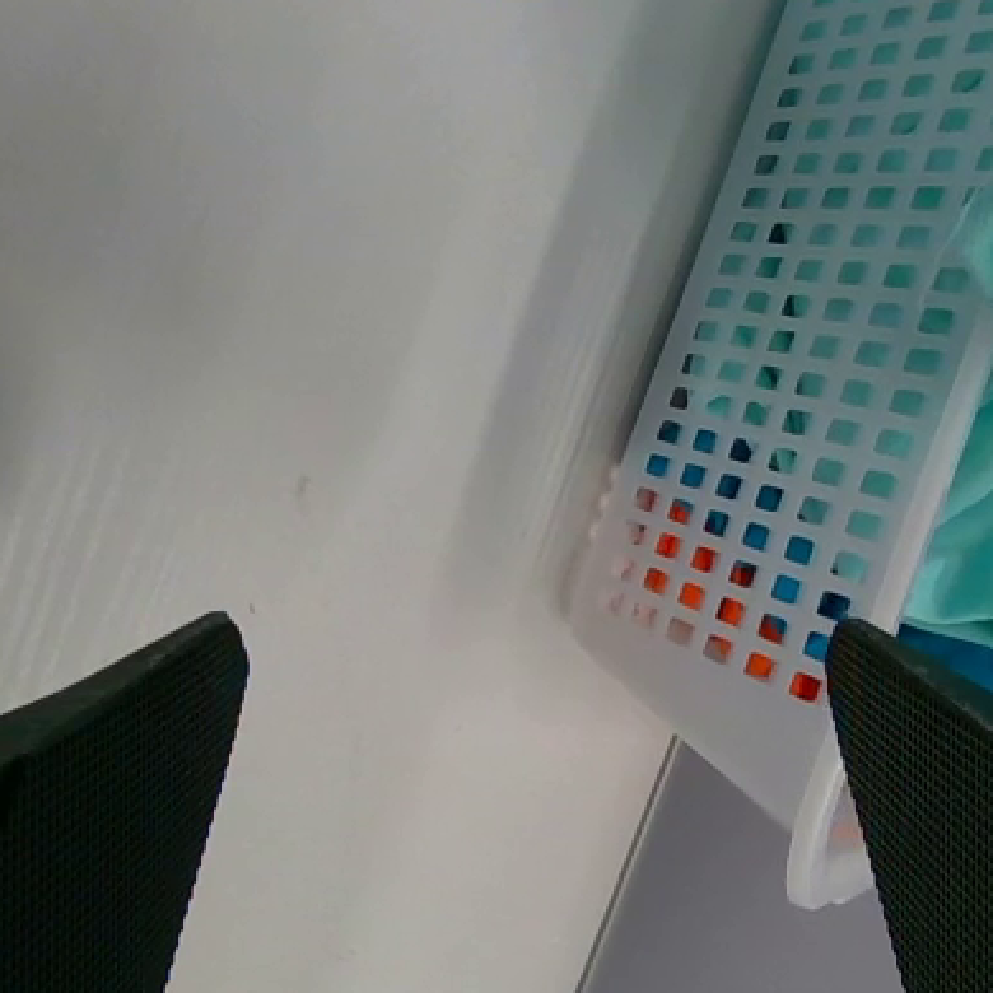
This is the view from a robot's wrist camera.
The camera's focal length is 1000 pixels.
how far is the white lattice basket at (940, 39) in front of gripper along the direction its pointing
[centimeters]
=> 18
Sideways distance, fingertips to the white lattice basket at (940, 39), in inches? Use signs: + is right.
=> 4
